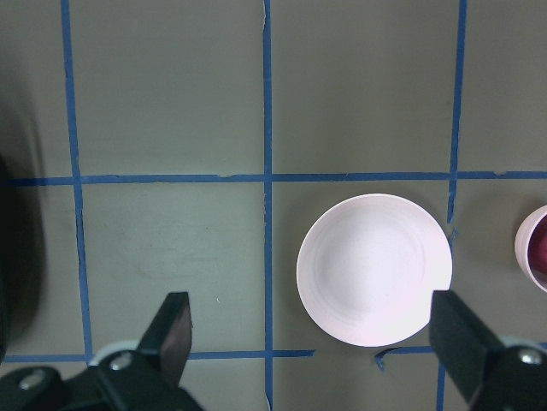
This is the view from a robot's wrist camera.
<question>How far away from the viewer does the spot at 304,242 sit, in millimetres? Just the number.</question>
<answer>496</answer>
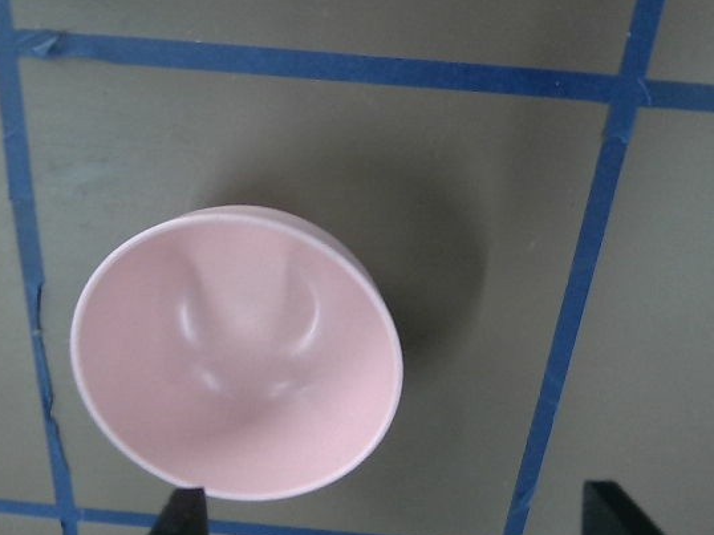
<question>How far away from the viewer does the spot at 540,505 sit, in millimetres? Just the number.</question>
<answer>310</answer>
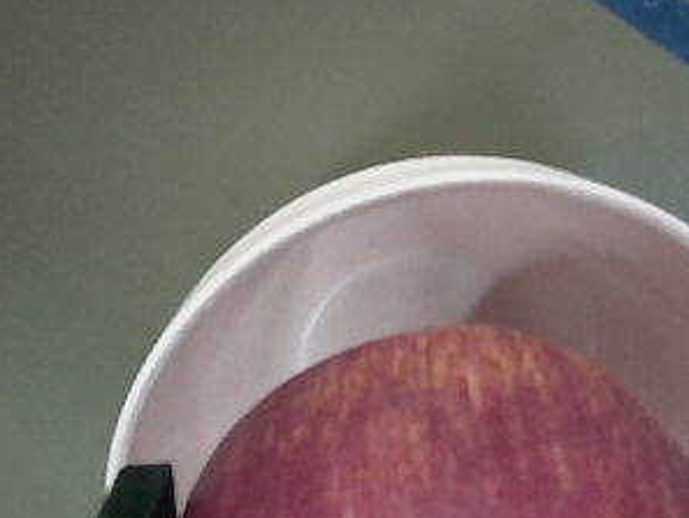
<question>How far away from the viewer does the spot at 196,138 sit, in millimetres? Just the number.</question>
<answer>216</answer>
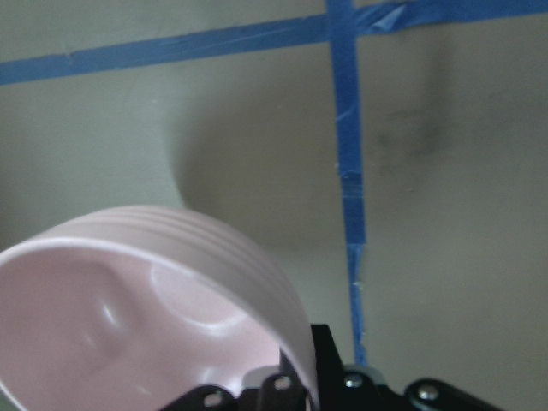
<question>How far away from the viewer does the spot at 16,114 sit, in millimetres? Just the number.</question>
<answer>195</answer>
